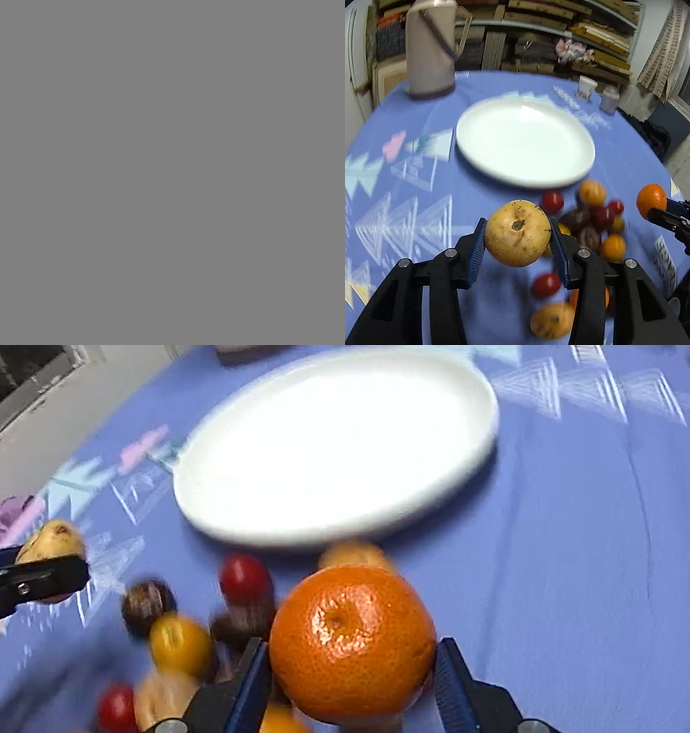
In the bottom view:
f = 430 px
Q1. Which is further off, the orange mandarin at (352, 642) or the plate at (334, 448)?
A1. The plate is further away.

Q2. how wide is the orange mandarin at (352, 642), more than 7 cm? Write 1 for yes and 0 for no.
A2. 0

